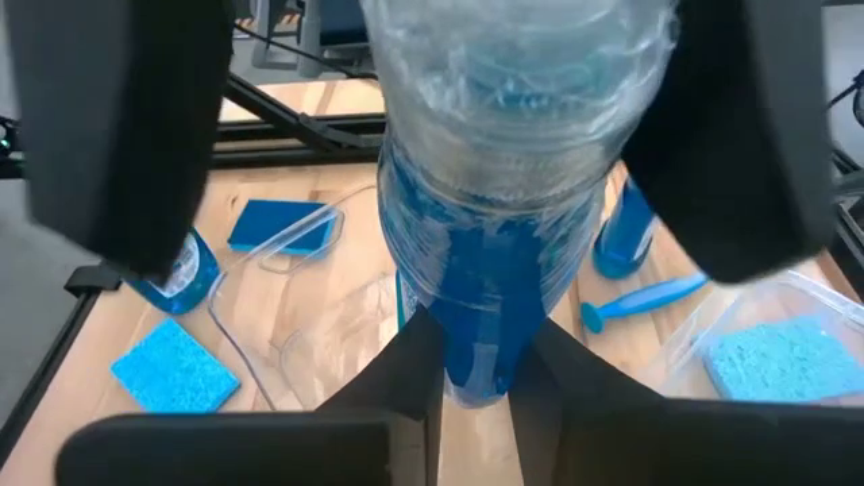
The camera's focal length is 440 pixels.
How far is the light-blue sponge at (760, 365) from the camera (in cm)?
34.3
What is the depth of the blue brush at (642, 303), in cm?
39.5
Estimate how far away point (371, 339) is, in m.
0.394
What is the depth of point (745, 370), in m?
0.338
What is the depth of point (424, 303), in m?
0.089
